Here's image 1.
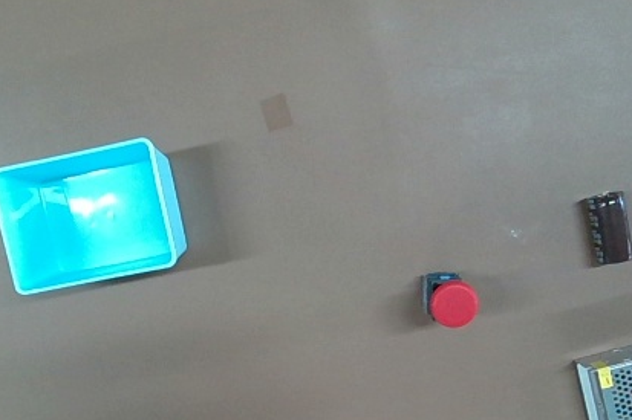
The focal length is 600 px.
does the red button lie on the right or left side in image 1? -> right
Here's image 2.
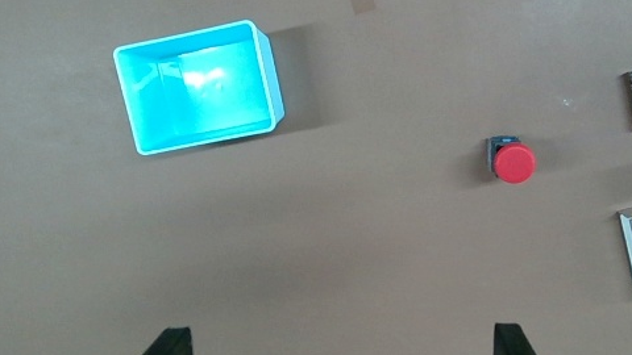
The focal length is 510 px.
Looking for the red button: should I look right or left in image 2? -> right
